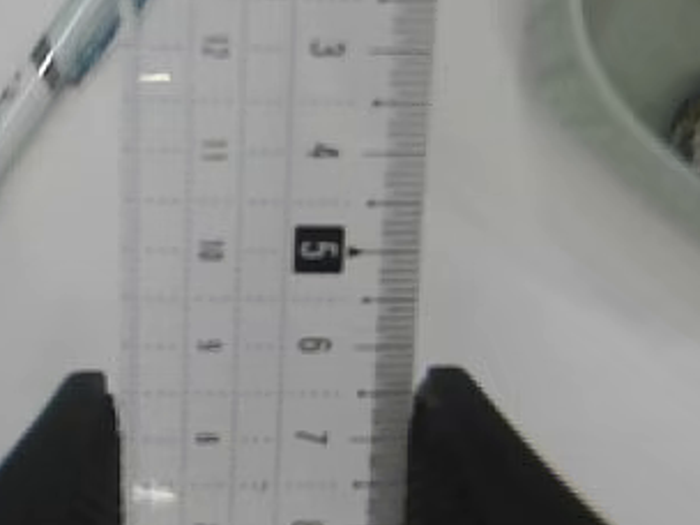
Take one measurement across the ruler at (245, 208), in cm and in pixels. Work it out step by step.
Actual size ≈ 3.1 cm
Edges: (123, 205), (420, 213)
Apparent size = sqrt((420 - 123)^2 + (213 - 205)^2) = 297 px
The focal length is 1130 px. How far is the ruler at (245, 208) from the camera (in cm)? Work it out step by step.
Distance from the camera = focal length * actual size / apparent size = 1130 * 3.1 / 297 = 11.8 cm
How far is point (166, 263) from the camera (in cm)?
11.8
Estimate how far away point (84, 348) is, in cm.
29.4
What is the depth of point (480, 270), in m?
0.296
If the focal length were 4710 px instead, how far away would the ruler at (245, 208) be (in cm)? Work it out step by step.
Distance from the camera = focal length * actual size / apparent size = 4710 * 3.1 / 297 = 49.2 cm
